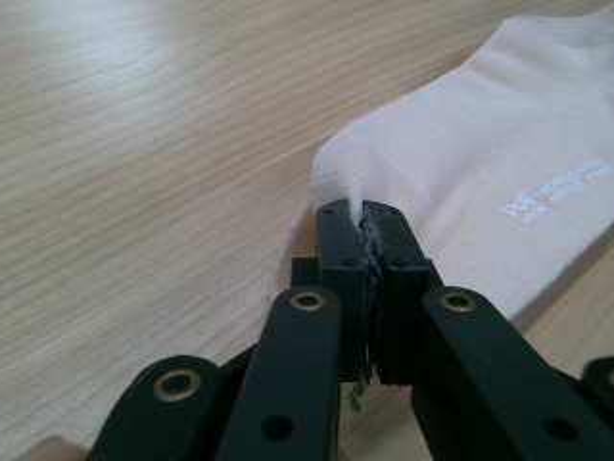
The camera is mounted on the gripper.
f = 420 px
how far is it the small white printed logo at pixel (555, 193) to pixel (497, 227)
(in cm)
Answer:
approx. 3.5 centimetres
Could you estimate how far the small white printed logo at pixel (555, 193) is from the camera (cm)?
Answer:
approx. 15.0 centimetres
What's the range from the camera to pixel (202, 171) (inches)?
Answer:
approx. 5.9 inches
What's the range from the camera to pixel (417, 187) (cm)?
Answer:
approx. 12.7 centimetres
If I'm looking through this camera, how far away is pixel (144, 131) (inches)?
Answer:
approx. 6.2 inches
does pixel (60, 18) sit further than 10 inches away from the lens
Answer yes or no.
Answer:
no
